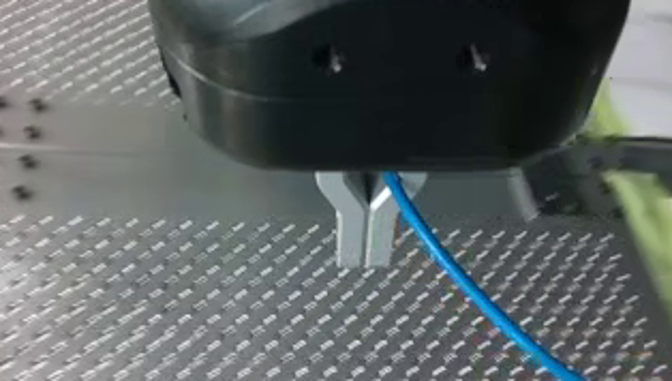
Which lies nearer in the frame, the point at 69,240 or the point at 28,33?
the point at 69,240

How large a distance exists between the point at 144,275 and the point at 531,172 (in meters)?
0.353

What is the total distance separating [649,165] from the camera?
0.638m

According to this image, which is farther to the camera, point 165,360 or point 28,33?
point 28,33

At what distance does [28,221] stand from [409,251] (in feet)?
0.953

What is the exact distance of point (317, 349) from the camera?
0.456m

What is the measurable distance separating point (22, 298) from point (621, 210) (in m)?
0.501

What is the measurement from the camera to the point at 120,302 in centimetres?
44.7

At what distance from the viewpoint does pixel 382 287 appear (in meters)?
0.501

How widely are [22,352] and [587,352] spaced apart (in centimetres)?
40.4

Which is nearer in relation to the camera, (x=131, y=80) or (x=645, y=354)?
(x=645, y=354)

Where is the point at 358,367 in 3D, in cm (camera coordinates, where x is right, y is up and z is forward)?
(1.6, -12.5, 45.5)

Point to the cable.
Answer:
(499, 315)

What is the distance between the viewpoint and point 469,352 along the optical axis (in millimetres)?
479

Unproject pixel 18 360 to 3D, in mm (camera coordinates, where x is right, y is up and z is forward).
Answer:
(-204, -109, 410)

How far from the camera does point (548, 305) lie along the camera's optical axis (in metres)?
0.518

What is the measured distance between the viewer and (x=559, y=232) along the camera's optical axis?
565mm

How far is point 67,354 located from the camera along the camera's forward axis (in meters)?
0.419
